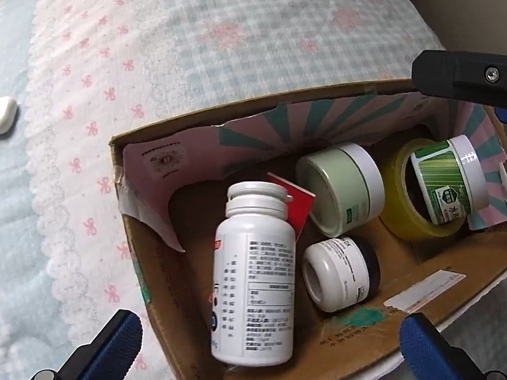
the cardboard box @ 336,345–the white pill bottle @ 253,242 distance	0.089 metres
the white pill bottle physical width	0.046 metres
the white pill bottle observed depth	0.167 metres
